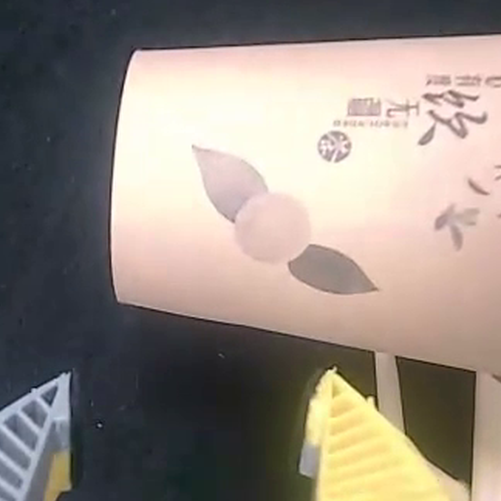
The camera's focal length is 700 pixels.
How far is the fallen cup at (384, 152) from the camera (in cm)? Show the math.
Physical size ≈ 5.6 cm
Edge pixels: (384, 40), (384, 351)
Size in the image = 351 - 40 = 311 px
Depth = focal length × physical size / size in the image = 700 × 5.6 / 311 = 12.6 cm
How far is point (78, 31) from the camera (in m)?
0.18
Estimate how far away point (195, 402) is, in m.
0.18
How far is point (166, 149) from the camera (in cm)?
12.3
